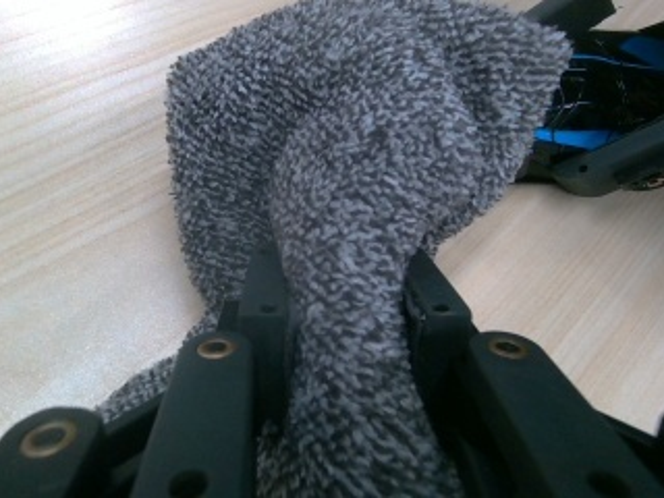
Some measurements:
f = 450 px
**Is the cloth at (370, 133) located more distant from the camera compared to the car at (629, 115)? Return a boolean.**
False

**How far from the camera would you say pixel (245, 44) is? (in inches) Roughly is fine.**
4 in.

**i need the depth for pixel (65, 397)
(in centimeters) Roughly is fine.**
Its depth is about 11 cm.

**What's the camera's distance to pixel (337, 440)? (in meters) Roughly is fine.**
It's about 0.07 m away.

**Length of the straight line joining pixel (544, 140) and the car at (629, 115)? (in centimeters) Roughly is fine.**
Close to 3 cm.

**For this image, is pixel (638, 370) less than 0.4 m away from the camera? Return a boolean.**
True

